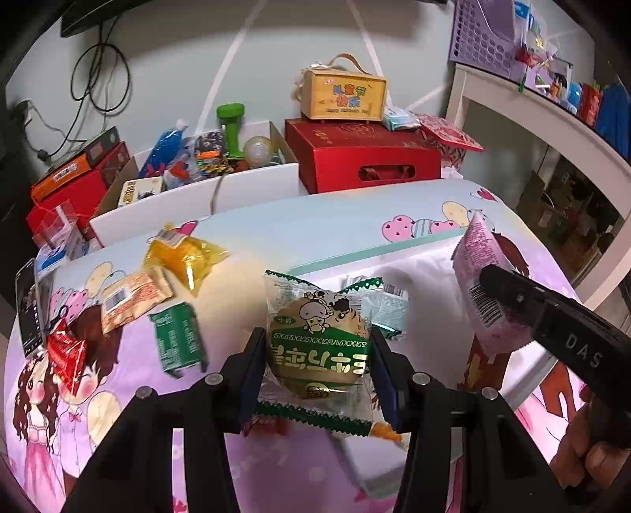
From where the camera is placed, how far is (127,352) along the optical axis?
0.660ft

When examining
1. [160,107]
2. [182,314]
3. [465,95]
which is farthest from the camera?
[465,95]

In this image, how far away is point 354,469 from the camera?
14.9 cm

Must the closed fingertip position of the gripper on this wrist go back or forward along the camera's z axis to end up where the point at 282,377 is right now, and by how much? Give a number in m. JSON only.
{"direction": "back", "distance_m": 0.031}

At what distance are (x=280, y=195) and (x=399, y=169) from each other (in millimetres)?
277

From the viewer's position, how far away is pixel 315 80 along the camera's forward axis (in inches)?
16.96

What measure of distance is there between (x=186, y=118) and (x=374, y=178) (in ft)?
1.679

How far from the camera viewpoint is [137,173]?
505mm

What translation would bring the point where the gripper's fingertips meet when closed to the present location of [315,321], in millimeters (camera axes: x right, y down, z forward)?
(1, -12, -21)

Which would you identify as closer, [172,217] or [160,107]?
[172,217]

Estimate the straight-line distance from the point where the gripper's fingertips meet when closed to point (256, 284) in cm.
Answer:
15.5

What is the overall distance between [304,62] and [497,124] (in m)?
0.941

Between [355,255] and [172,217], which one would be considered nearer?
[355,255]

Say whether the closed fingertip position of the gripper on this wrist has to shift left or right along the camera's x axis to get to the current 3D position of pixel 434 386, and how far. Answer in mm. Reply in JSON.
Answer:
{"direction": "right", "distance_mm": 42}

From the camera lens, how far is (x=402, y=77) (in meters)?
0.539

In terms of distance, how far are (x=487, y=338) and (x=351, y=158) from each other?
413 millimetres

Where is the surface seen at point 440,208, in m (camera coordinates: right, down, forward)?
(0.219, -0.108, 0.370)

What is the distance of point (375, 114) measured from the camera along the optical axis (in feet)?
1.736

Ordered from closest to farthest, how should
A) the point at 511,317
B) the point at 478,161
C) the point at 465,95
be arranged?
the point at 511,317 < the point at 465,95 < the point at 478,161

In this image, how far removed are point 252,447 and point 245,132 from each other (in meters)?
0.675

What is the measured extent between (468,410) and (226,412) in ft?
0.268

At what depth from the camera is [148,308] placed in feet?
0.761

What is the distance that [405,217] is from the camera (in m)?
0.355

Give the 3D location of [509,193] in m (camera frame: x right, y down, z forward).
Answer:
(1.260, -0.503, 1.132)

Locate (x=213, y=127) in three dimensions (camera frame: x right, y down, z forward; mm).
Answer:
(-273, -389, 532)

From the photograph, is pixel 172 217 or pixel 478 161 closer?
pixel 172 217

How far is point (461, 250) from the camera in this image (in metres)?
0.158
